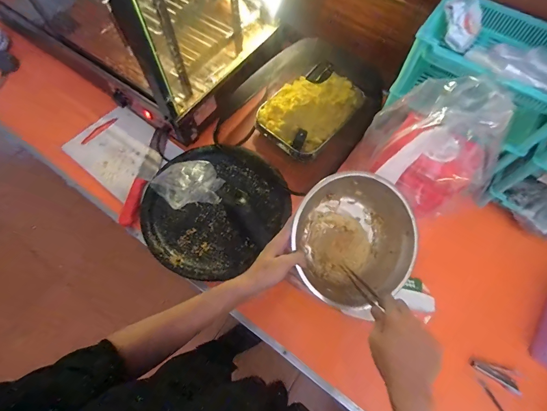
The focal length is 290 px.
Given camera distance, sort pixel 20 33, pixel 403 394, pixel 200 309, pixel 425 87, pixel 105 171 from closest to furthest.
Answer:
pixel 403 394, pixel 200 309, pixel 425 87, pixel 105 171, pixel 20 33

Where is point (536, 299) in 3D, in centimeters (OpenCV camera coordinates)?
(61.9, 22.2, 69.3)

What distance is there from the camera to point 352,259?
556 mm

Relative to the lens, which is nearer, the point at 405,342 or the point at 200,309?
the point at 405,342

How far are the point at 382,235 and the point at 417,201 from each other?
0.130 m

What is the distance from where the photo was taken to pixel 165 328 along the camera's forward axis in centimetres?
42.6

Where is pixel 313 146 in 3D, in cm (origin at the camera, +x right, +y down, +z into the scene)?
(11.1, -16.2, 80.5)

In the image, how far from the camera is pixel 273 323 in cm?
84.1

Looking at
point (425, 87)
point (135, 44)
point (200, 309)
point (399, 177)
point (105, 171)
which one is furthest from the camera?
point (105, 171)

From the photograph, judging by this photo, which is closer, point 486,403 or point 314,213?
point 314,213

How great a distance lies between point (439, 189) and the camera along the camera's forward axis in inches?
23.58

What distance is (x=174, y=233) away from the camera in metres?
0.679

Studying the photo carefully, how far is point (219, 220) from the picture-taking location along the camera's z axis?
70.6cm

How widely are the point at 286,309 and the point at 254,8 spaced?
0.834m

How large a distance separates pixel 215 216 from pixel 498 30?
723mm

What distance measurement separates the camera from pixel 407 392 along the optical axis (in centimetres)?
35.7

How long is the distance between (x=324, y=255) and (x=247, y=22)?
65.9cm

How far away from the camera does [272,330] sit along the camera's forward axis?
83.5 centimetres

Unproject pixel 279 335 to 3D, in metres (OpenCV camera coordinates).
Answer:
(0.017, 0.368, 0.833)

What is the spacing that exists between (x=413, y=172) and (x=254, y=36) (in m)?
0.572

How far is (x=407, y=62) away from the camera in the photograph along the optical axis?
1.974ft

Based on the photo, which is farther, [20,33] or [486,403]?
[20,33]

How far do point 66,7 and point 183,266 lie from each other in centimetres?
84.7
